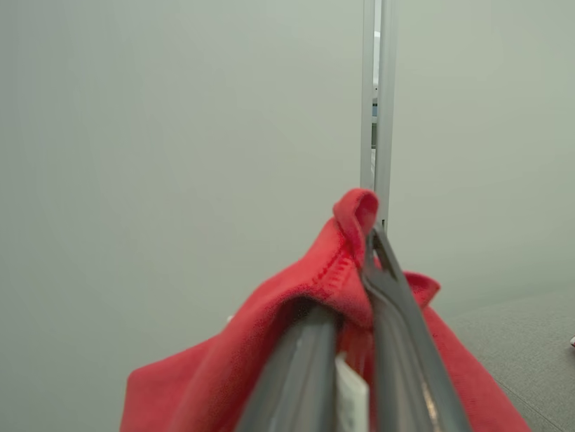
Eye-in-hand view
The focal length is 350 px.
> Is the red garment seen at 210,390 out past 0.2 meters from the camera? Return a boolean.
False
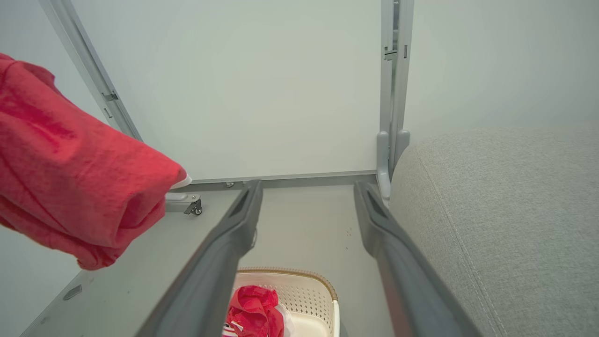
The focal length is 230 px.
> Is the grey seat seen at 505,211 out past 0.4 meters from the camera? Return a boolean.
False
